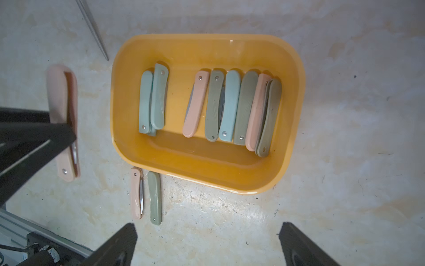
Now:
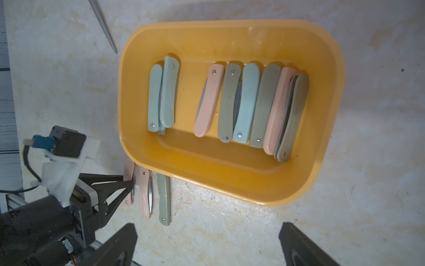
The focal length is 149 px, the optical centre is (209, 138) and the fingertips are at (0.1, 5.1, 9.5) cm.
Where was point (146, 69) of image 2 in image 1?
[137, 75]
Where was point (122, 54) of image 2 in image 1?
[113, 61]
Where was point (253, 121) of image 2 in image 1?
[236, 122]
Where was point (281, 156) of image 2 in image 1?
[261, 152]
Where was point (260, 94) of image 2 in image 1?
[241, 98]
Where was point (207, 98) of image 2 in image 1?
[195, 102]
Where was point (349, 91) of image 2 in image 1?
[315, 94]
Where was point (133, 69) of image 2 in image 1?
[125, 75]
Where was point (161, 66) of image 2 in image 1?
[151, 73]
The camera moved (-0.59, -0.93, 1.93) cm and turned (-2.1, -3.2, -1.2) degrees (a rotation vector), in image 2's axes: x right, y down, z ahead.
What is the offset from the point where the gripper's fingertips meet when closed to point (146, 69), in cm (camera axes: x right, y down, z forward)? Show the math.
Same point in image 1: (137, 75)
Lens distortion: small
Corrected for the turn = (137, 75) rotated by (2.1, 3.2, 1.2) degrees = (147, 69)
Parallax in x = 147 − 146 = 1 px, too small to triangulate
Estimated depth ≈ 22.0 cm
Right of the camera ≈ -9.3 cm
Down from the camera ≈ -9.4 cm
Offset = (right, down, depth) − fingertips = (-9.3, -9.4, 22.0) − (0.1, 5.1, 9.5) = (-9.4, -14.5, 12.5) cm
Between the fingers? no
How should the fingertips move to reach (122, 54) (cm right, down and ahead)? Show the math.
Same point in image 1: (113, 61)
Lens distortion: small
Corrected for the turn = (113, 61) rotated by (2.1, 3.2, 1.2) degrees = (124, 55)
Parallax in x = 124 − 122 = 2 px, too small to triangulate
Estimated depth ≈ 18.9 cm
Right of the camera ≈ -11.1 cm
Down from the camera ≈ -9.9 cm
Offset = (right, down, depth) − fingertips = (-11.1, -9.9, 18.9) − (0.1, 5.1, 9.5) = (-11.2, -15.0, 9.4) cm
Between the fingers? no
